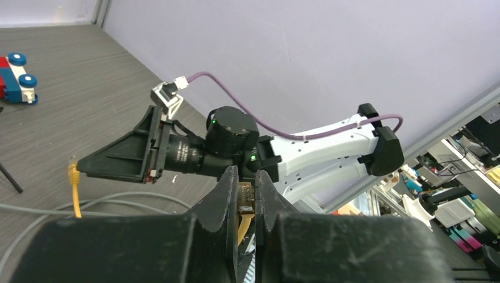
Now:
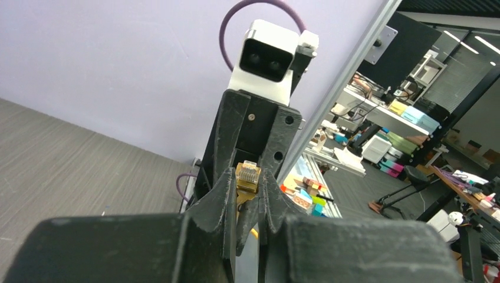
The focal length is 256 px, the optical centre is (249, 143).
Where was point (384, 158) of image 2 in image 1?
[458, 226]
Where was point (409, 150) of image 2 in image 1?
[496, 228]
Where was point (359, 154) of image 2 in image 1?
[432, 211]
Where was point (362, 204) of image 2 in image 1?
hidden
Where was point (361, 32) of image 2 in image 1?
[488, 85]
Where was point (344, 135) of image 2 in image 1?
[420, 185]
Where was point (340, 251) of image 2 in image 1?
on the gripper
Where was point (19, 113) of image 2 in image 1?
[140, 70]
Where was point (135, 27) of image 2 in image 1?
[254, 23]
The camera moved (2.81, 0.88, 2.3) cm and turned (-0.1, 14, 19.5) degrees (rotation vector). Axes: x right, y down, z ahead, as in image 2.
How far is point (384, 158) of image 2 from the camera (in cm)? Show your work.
Same point in image 1: (458, 226)
Lens distortion: small
With the camera's turn undone = (458, 226) rotated by (0.1, -14, -19.5) degrees = (383, 159)
Disparity in x = 383 − 384 = -1 px, too small to triangulate
Depth ≈ 459.6 cm
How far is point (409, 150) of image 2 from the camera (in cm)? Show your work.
Same point in image 1: (496, 228)
Lens distortion: small
With the camera's turn undone = (496, 228) rotated by (0.1, -14, -19.5) degrees = (408, 150)
Disparity in x = 408 − 409 = -1 px, too small to triangulate
Depth ≈ 462.8 cm
